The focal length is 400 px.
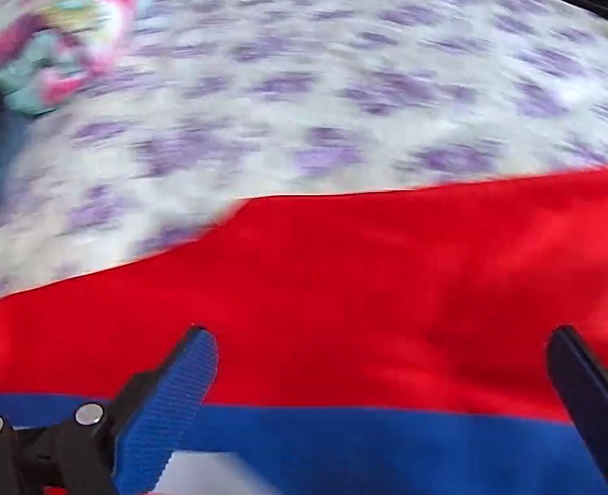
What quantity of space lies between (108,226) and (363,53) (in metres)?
0.253

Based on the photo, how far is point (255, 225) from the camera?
0.194 m

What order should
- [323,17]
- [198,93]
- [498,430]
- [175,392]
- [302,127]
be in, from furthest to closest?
[323,17] → [198,93] → [302,127] → [498,430] → [175,392]

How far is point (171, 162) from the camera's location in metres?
0.265

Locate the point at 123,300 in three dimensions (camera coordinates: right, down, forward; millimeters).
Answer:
(-88, 26, 180)

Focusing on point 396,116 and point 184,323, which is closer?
point 184,323

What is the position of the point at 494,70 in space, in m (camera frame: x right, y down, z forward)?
(0.150, -0.144, 0.276)

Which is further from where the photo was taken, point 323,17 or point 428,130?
point 323,17

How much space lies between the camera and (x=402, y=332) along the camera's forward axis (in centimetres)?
15.4

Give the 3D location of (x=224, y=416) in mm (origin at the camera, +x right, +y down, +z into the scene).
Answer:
(-33, 65, 145)

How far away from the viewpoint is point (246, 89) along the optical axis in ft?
1.033

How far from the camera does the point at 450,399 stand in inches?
5.35

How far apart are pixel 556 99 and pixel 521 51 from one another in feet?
0.296

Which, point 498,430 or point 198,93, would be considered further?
point 198,93

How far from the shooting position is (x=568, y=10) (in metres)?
0.358

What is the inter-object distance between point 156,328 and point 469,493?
0.466 ft

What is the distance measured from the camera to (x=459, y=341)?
146 mm

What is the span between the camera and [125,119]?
310 mm

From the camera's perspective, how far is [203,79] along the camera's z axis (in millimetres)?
343

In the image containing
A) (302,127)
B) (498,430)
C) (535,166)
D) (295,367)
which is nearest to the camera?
(498,430)

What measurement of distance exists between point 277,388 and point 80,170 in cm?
22.4

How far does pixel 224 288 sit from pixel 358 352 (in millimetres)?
66

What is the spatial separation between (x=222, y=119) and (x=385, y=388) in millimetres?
228
